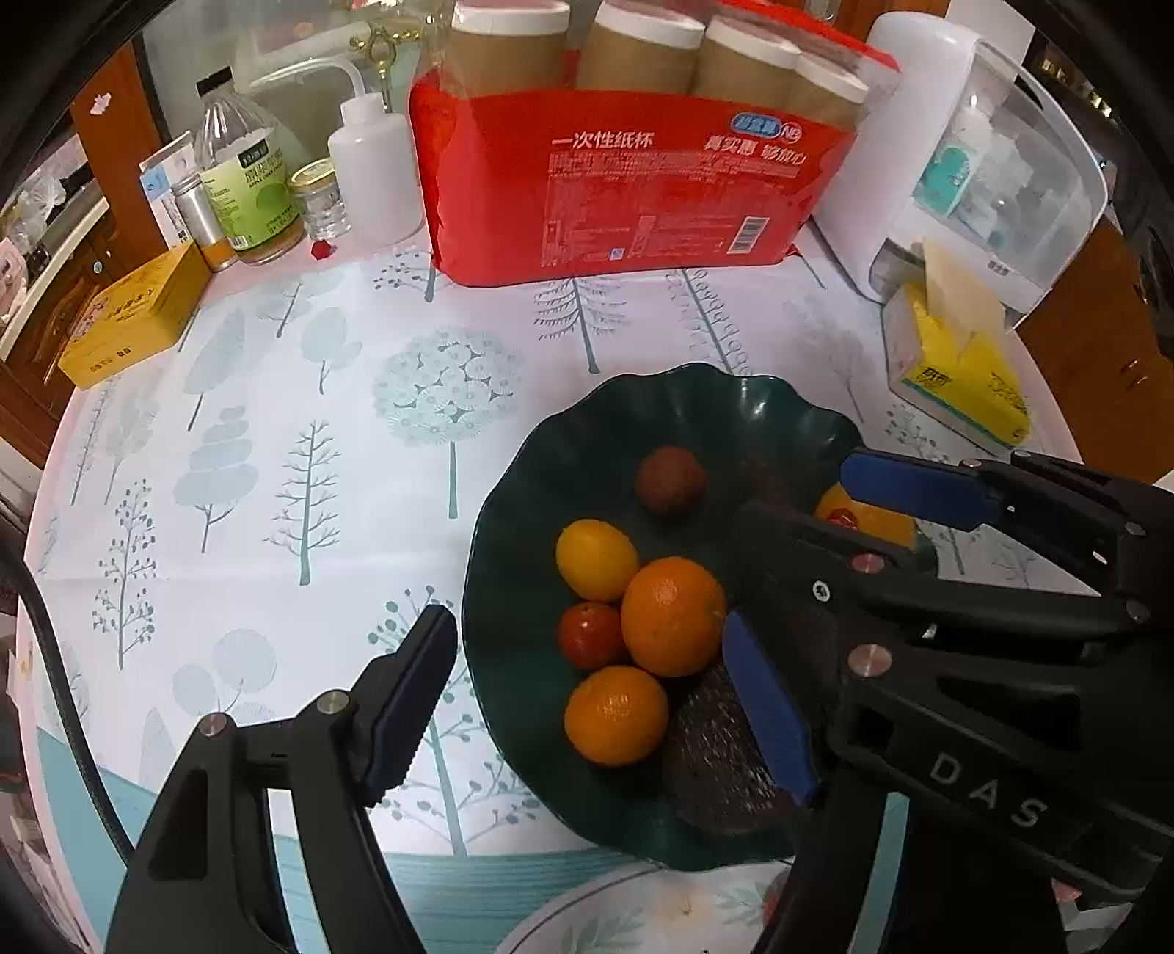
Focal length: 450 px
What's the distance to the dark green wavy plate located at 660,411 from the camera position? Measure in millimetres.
225 millimetres

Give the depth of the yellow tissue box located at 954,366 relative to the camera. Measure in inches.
9.0 inches

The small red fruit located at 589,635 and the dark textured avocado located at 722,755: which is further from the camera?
the small red fruit

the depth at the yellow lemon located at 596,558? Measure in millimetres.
179 millimetres

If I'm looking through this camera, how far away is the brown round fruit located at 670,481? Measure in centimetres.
19.5 centimetres

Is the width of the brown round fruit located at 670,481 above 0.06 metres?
no

